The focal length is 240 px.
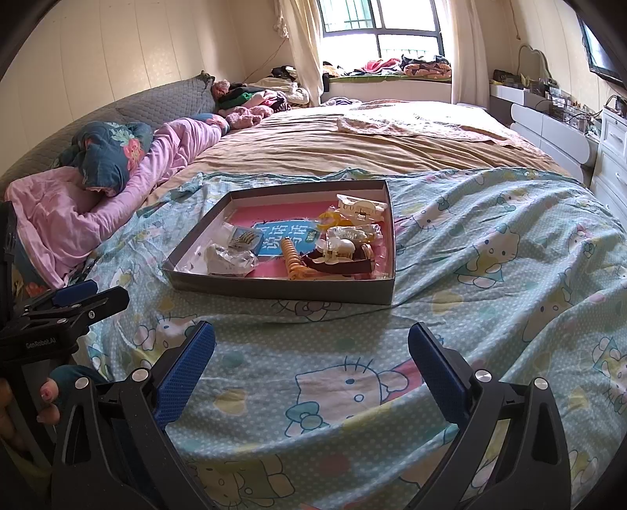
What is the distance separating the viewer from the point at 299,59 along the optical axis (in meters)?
1.913

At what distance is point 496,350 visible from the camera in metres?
0.143

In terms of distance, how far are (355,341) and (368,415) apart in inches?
3.16

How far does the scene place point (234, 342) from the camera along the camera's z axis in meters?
0.226

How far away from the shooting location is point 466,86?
1661mm

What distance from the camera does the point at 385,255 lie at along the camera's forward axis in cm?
28.6

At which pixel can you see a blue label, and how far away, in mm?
(290, 233), 353 mm

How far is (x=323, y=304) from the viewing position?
0.244 meters

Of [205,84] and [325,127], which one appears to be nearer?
[325,127]

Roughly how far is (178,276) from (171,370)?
0.243m

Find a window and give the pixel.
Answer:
(376,28)

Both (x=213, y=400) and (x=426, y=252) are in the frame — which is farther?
(x=426, y=252)

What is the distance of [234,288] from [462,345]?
0.239 m

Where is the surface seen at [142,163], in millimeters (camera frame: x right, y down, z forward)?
(-624, -350, 680)

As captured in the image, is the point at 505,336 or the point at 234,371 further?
the point at 234,371

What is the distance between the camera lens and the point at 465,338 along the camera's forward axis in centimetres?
17.5

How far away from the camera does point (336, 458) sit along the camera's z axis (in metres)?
0.126

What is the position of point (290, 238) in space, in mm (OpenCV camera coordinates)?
(-30, -28, 344)

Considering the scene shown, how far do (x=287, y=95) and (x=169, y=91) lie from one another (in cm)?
112.1
